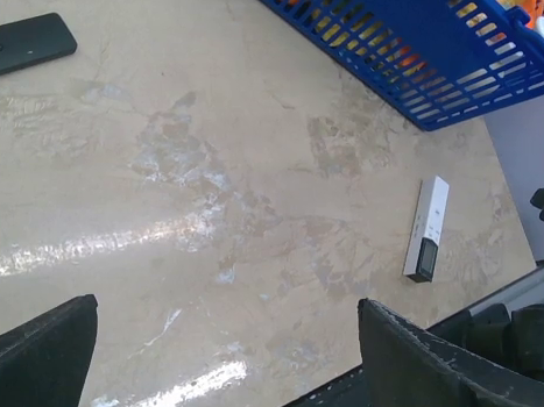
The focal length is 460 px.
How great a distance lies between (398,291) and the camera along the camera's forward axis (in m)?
0.573

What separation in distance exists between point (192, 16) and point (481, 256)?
52.2 cm

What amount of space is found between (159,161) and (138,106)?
58 mm

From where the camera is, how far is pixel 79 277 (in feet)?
1.224

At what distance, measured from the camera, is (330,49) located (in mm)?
605

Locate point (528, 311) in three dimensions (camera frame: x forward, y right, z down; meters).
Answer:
(0.506, 0.284, 0.120)

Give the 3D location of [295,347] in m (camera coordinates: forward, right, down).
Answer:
(0.468, 0.024, 0.151)

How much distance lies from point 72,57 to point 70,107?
0.052 meters

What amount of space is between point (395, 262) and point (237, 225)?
230 millimetres

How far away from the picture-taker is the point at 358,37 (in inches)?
22.47

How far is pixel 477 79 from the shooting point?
0.564 m

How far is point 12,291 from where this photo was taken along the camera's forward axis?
0.343 m

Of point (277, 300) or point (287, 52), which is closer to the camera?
point (277, 300)

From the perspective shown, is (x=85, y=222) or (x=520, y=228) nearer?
(x=85, y=222)

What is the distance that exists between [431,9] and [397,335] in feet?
1.582

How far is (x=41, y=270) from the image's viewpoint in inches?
14.12

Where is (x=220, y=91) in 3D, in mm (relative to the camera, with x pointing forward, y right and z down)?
(507, -57, -123)

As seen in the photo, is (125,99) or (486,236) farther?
(486,236)

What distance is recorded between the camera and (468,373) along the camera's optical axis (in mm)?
85

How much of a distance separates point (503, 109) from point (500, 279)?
0.956ft

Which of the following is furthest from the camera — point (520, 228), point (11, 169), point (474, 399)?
point (520, 228)

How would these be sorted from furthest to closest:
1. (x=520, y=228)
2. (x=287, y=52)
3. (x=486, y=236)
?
(x=520, y=228)
(x=486, y=236)
(x=287, y=52)

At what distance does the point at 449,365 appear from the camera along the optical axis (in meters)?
0.089
